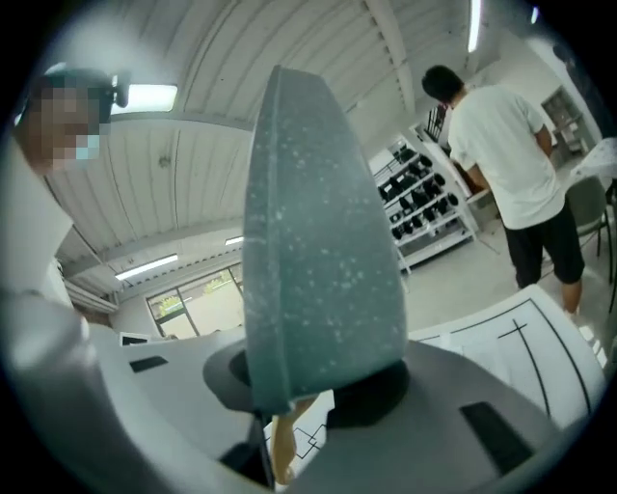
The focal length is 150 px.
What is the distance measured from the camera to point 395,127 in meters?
2.420

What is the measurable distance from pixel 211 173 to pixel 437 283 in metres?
3.556

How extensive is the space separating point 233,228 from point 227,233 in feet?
1.466

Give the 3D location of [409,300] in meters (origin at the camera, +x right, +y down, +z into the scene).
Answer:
(1.457, 0.791, 1.820)

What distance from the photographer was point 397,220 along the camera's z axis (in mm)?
2677

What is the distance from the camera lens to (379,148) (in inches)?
110.85

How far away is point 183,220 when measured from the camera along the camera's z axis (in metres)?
1.986

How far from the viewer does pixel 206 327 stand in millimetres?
3125

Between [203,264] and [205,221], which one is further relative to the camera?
[203,264]

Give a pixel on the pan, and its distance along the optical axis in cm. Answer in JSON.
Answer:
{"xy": [317, 252], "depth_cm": 6.3}

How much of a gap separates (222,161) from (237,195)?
811 millimetres

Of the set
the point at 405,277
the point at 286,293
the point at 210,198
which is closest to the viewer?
the point at 286,293

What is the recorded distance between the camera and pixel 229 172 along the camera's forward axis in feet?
5.929

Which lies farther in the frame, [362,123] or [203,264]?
[203,264]

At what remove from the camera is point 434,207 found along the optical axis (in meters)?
2.166

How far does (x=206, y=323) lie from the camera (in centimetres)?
317.2

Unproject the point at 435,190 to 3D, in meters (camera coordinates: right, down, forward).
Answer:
(2.300, -1.034, 2.078)

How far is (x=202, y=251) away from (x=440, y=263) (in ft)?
16.824
